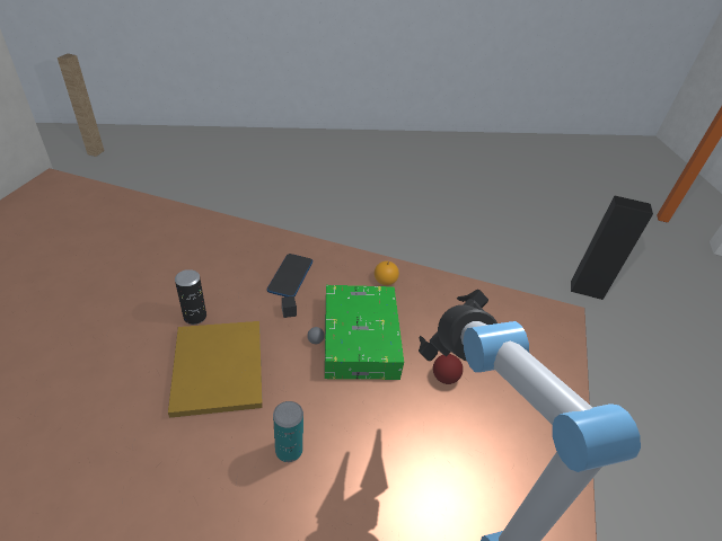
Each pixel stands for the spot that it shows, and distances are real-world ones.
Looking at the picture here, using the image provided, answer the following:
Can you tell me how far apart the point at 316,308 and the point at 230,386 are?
30.1cm

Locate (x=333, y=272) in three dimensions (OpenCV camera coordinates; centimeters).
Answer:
(-7.5, 0.5, 136.3)

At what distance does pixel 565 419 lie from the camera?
1.621 ft

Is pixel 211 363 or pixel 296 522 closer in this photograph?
pixel 296 522

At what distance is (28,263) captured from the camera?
50.85 inches

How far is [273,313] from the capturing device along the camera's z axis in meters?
1.234

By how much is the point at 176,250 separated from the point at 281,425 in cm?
69.8

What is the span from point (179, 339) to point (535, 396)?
2.742ft

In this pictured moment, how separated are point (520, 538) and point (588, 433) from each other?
0.246 metres

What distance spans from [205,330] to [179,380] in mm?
138

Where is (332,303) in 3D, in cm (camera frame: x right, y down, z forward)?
(-6.8, 7.9, 118.7)

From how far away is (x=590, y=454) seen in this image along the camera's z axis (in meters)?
0.467

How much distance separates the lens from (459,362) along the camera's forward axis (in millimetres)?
1096

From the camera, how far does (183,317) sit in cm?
118.4

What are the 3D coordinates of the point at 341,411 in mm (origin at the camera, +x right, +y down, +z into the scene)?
(-41, 296, 1049)

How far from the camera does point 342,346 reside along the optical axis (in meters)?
1.095

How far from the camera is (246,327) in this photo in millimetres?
1170

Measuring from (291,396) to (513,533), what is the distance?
0.551 m

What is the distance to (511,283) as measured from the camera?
2508 mm
